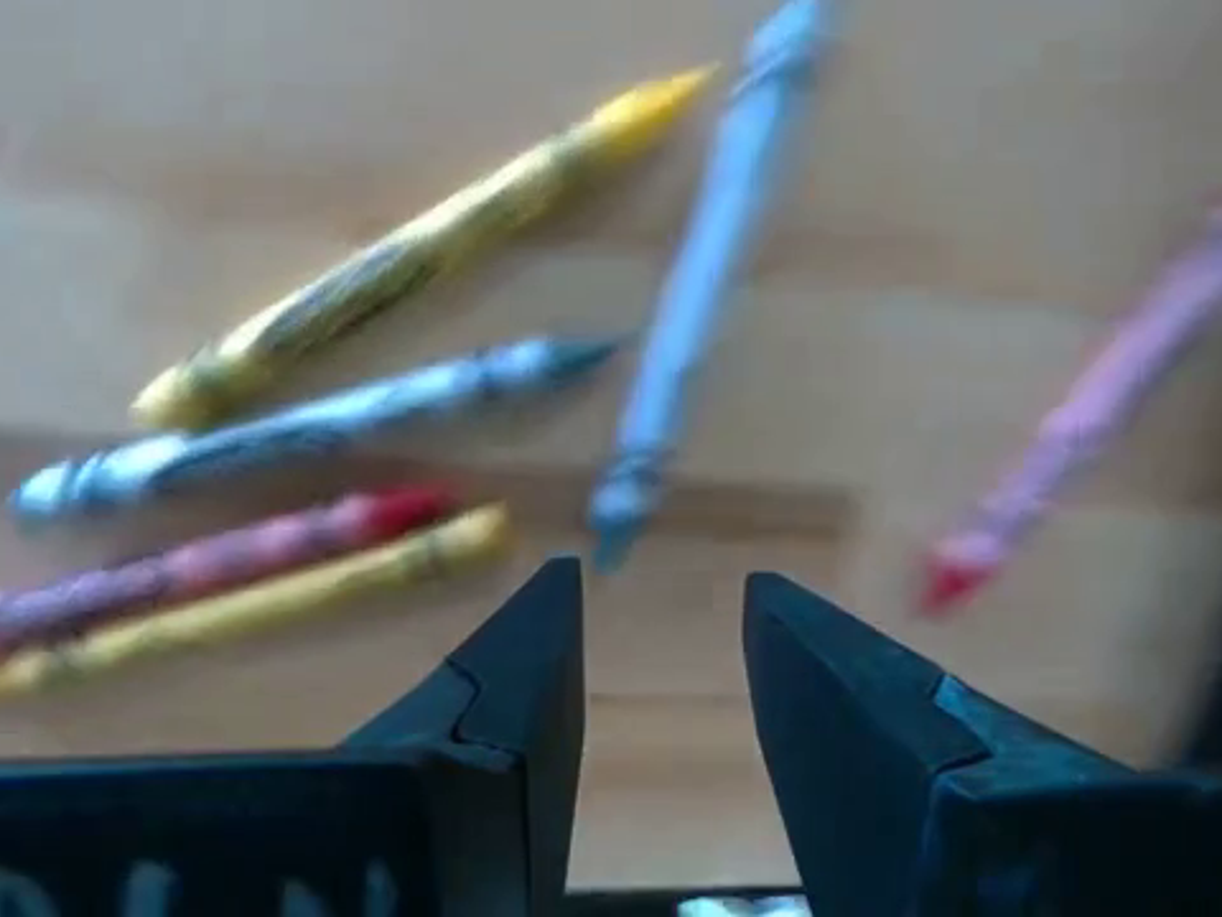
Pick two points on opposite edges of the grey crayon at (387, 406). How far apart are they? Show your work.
Physical span ≈ 9.8 cm
Endpoints: (11, 505), (614, 347)
Apparent span = √((614 − 11)² + (505 − 347)²) = 623 px
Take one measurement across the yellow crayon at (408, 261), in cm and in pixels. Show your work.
Physical span ≈ 10.0 cm
Endpoints: (145, 424), (708, 76)
Apparent span = √((708 − 145)² + (424 − 76)²) = 662 px
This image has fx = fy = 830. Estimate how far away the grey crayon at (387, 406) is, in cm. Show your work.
Depth = focal length × physical span ÷ apparent span = 830 × 9.8 ÷ 623 = 13.1 cm
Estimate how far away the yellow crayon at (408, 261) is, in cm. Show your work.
Depth = focal length × physical span ÷ apparent span = 830 × 10.0 ÷ 662 = 12.5 cm
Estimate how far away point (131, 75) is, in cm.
11.0
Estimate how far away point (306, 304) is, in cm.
12.4
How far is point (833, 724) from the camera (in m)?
0.077
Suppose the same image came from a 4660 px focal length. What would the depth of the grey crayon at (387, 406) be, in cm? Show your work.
Depth = focal length × physical span ÷ apparent span = 4660 × 9.8 ÷ 623 = 73.3 cm
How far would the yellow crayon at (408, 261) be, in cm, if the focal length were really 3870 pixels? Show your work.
Depth = focal length × physical span ÷ apparent span = 3870 × 10.0 ÷ 662 = 58.5 cm
